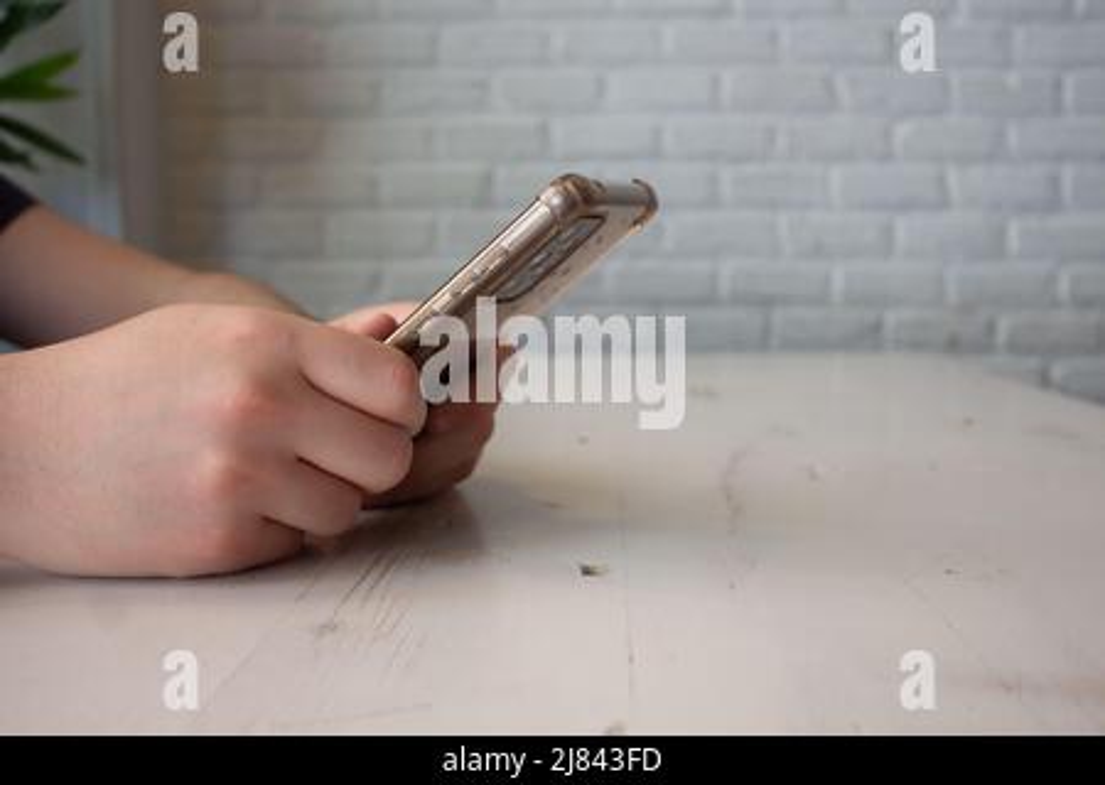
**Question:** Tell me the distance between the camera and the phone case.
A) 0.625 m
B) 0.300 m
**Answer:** A) 0.625 m

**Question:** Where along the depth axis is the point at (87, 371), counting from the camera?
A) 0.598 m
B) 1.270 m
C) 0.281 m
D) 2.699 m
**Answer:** A) 0.598 m

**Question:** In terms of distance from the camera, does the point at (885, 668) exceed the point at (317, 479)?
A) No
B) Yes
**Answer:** A) No

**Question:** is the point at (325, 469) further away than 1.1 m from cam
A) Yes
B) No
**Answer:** B) No

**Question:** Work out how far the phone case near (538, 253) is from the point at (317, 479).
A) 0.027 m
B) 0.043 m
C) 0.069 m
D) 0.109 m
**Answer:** D) 0.109 m

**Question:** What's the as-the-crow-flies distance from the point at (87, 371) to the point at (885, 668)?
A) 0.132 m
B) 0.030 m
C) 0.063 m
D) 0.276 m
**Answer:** D) 0.276 m

